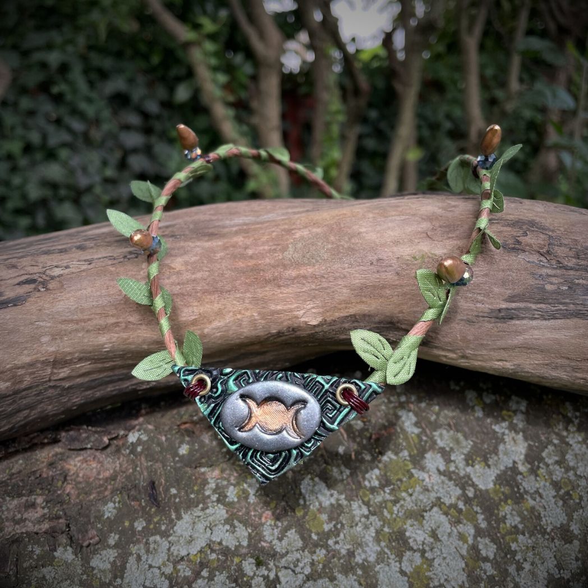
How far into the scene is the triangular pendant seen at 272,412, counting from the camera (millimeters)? 288mm
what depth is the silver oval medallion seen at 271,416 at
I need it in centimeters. 28.7cm
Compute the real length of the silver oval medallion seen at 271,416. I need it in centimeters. 4.0cm
